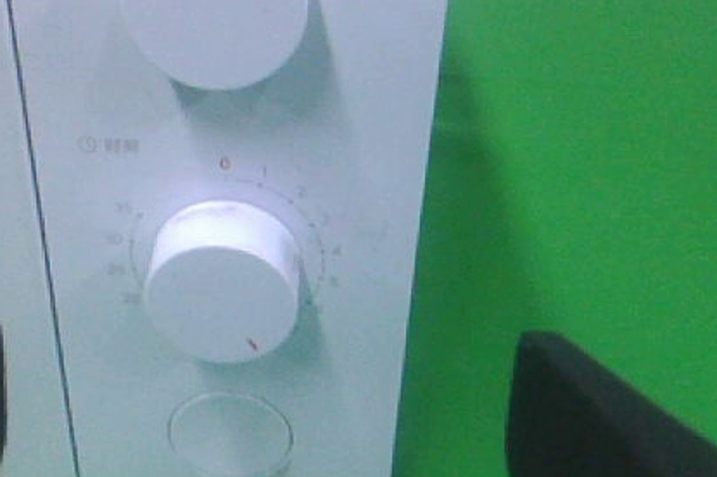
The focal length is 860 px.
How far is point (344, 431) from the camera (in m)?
0.243
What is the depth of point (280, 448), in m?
0.247
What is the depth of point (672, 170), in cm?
45.6
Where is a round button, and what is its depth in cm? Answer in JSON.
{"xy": [234, 438], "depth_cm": 24.5}
